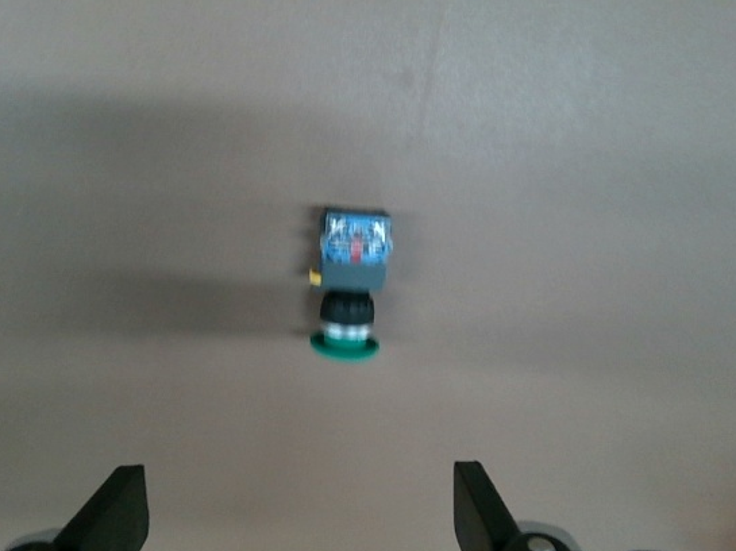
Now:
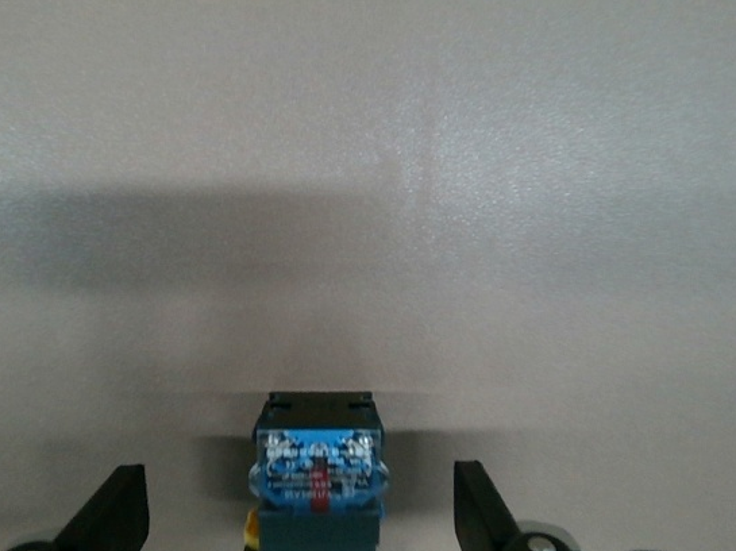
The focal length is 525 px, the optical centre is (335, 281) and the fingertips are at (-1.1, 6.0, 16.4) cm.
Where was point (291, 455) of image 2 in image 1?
[343, 229]
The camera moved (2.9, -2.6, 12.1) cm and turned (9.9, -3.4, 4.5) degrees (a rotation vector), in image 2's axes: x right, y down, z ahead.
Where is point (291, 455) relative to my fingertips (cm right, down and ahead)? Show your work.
Match in image 1: (343, 229)
Lens distortion: small
Without the rotation = (343, 229) rotated by (-9.9, 3.4, -4.5) degrees = (374, 318)
Shift in y = 318 - 455 = -137 px
Pixels from centre = 318 - 281 = 37 px
Depth = (focal length · move down - pixels from centre · move ahead) / shift = (525 · (-2.6) - 37 · 12.1) / (-137) = (-1365 - 447.7) / (-137) = -1812.7 / (-137) = 13.2 cm
Right of the camera = (x - centre x) · depth / focal length = (291 - 335) · 13.2 / 525 = -1.1 cm
Down from the camera = (y - centre y) · depth / focal length = (455 - 281) · 13.2 / 525 = 4.4 cm
Offset = (right, down, depth) - fingertips = (-1.1, 4.4, 13.2) - (-1.1, 6.0, 16.4) = (0.0, -1.6, -3.2) cm
If I closed now, would that point be between the fingertips? no
